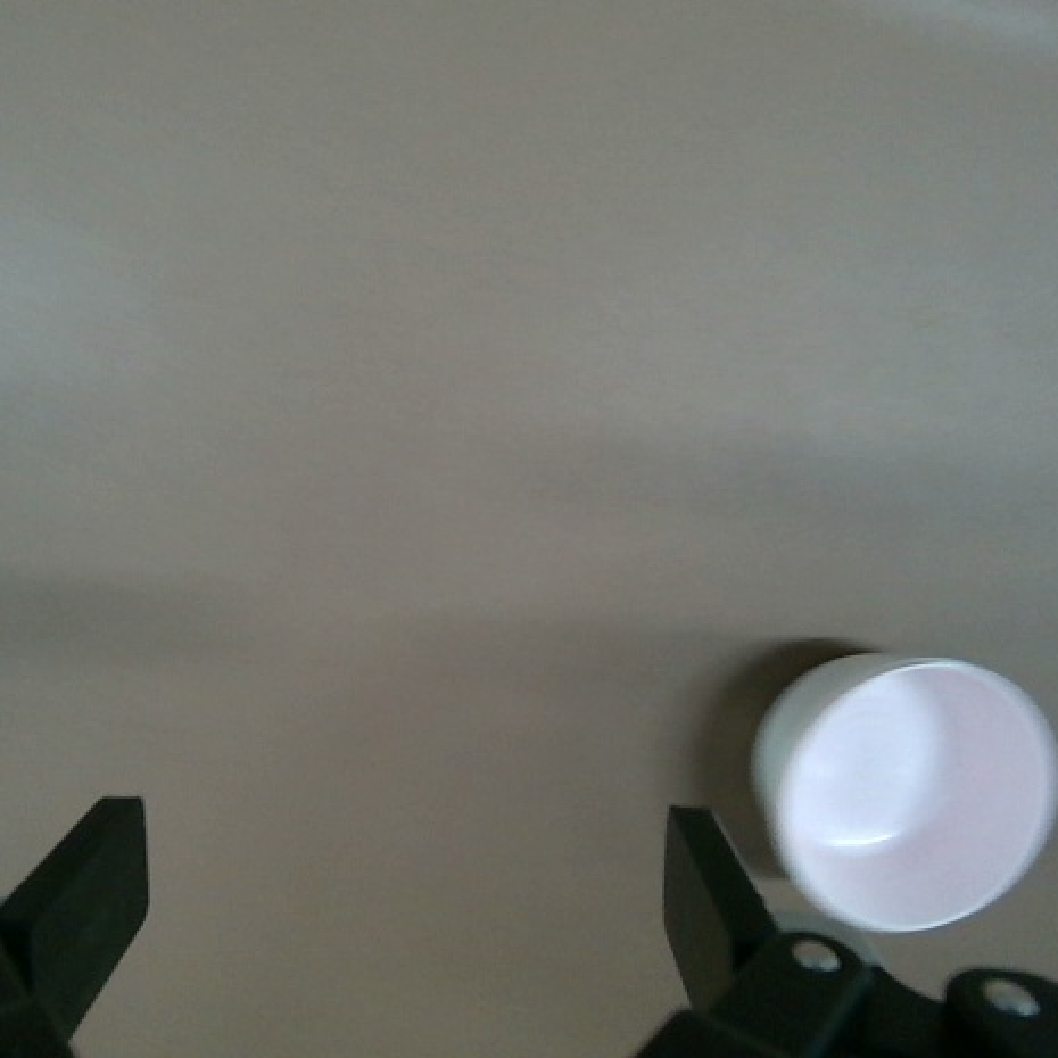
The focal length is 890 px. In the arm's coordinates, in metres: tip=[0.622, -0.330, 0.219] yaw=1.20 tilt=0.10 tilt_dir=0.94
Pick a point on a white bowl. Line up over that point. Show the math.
White bowl: pixel (906, 774)
Spot straight below the gripper: (389, 609)
Gap right in the picture ≈ 0.227 m
Gap up in the picture ≈ -0.080 m
Picture right, in the arm's axes = (cos(yaw), sin(yaw)) = (cos(1.20), sin(1.20)) = (0.362, 0.932)
Picture up, in the arm's axes = (-sin(yaw), cos(yaw)) = (-0.932, 0.362)
Move = gap right × picture right + gap up × picture up = 0.227 × (0.362, 0.932) + (-0.080) × (-0.932, 0.362) = (0.157, 0.183) m
Target = tip + move = (0.622, -0.330) + (0.157, 0.183) = (0.779, -0.147) m
Length of the move = √(0.157² + 0.183²) = 0.241 m
Lined up to begin with (within 0.02 m)? 0.241 ≥ 0.02, so no
